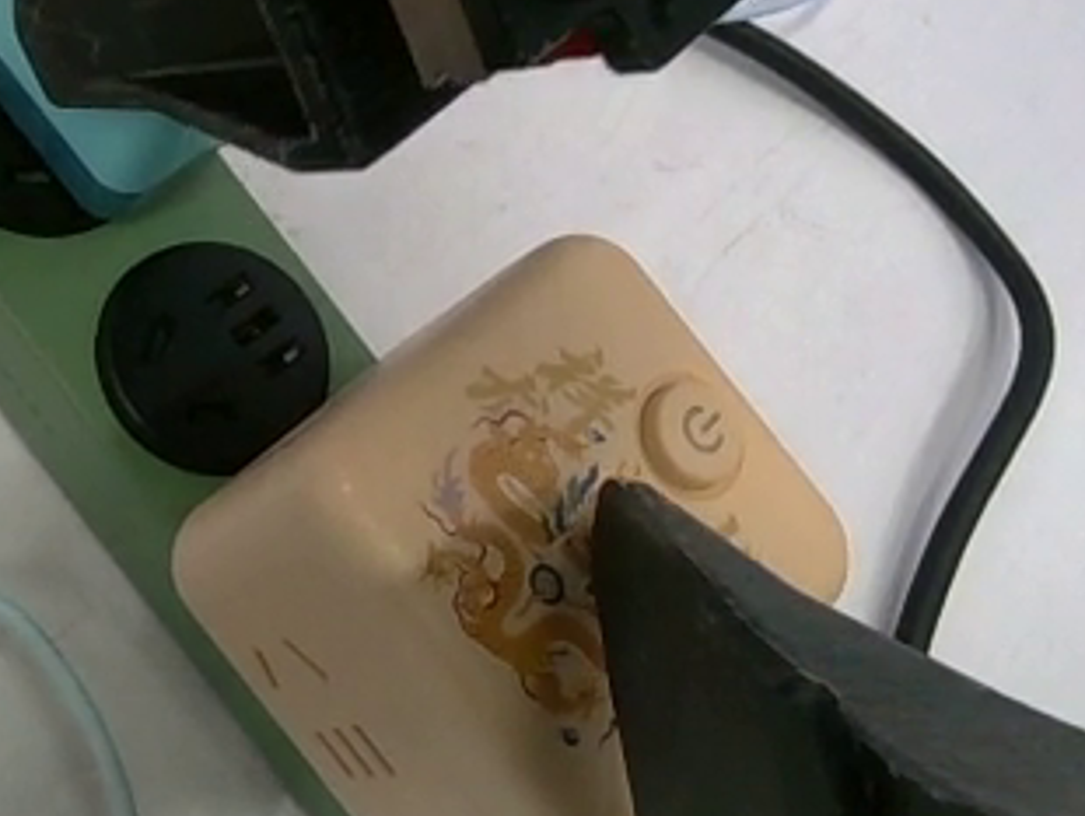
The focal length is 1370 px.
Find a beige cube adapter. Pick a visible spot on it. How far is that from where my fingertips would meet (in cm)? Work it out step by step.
Where the fingertips would meet: pixel (276, 517), depth ≈ 14.8 cm
Beige cube adapter: pixel (386, 576), depth ≈ 13.6 cm
Forward = object depth − fingertip depth = 13.6 − 14.8 = -1.2 cm
Right of the fingertips ≈ 1.2 cm
Down from the fingertips ≈ 0.4 cm
Straight-line distance = √(forward² + right² + down²) = √((-1.2)² + 1.2² + 0.4²) = 1.7 cm
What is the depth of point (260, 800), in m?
0.218
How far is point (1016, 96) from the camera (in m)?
0.349
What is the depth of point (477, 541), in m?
0.140
